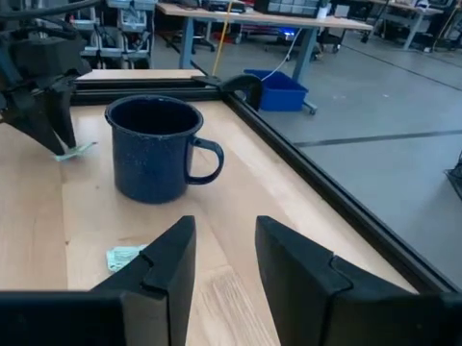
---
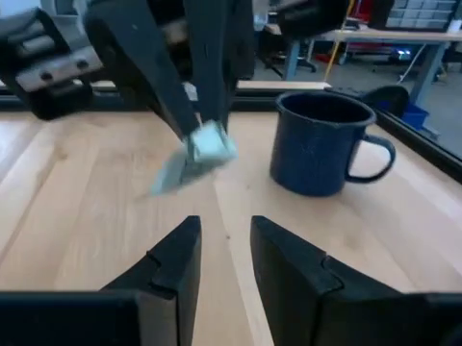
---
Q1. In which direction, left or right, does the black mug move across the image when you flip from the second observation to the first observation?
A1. left

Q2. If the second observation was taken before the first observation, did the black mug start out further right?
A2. yes

